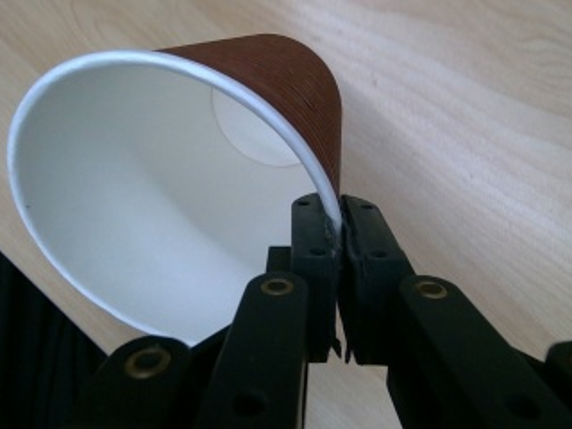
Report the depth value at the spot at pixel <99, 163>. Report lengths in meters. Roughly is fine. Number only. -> 0.15
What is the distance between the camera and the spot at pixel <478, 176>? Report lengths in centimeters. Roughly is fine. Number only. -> 21
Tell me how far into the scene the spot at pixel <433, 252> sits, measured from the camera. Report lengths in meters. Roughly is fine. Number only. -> 0.21
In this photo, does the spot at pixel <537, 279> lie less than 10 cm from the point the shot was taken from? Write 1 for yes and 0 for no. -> 0
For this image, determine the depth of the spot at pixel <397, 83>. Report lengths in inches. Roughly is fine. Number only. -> 8
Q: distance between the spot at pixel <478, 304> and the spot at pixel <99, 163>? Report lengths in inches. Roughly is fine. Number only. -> 8
